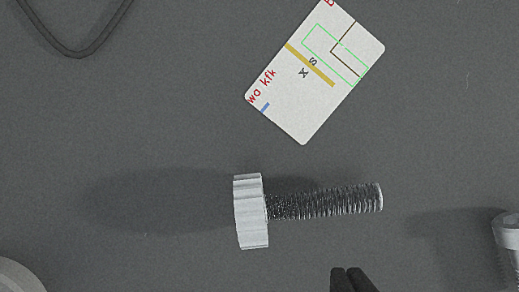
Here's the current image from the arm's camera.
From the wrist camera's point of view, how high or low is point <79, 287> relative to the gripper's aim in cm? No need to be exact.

9 down

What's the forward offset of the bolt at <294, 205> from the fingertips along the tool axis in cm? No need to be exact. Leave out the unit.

12

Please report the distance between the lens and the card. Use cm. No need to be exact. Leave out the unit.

25

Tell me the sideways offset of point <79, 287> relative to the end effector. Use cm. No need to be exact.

16 to the left

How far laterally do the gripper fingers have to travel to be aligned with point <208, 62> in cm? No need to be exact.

6 to the left

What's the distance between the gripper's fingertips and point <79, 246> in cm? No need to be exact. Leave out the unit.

23

